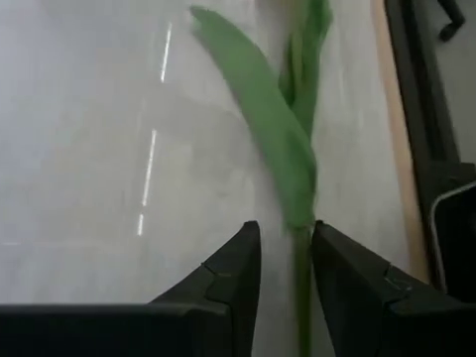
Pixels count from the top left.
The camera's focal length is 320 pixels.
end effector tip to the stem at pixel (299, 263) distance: 1.0 cm.
